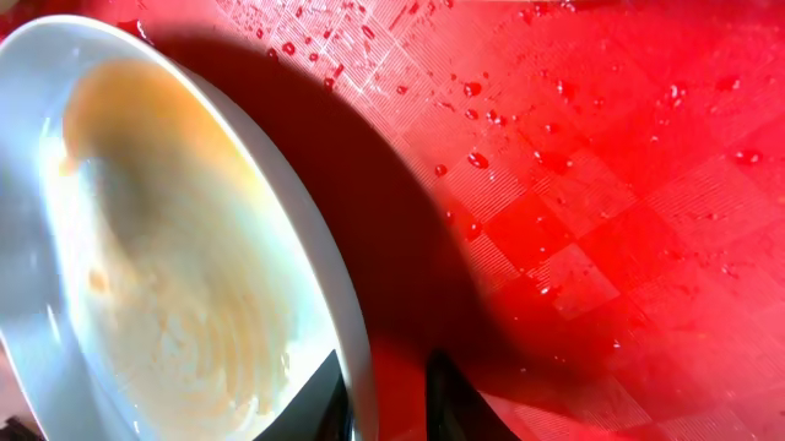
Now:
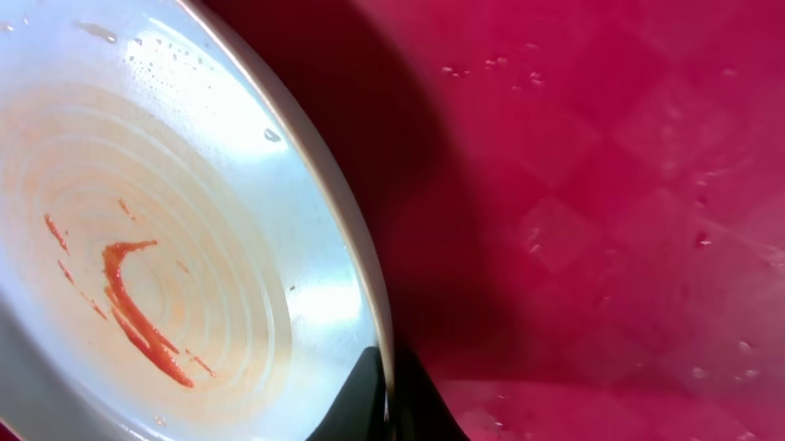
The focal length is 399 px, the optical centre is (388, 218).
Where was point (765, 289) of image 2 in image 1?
out of view
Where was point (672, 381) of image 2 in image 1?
out of view
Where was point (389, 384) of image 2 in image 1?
on the gripper
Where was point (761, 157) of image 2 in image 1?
out of view
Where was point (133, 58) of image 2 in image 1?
out of view
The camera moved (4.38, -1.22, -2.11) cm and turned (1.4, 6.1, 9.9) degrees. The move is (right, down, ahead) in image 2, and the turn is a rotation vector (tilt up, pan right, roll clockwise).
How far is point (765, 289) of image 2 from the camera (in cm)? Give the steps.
In image 1: out of view, so can't triangulate
Depth by eye ≈ 6.5 cm
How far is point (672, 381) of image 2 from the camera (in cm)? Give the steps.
In image 1: out of view, so can't triangulate
Depth by eye ≈ 7.6 cm
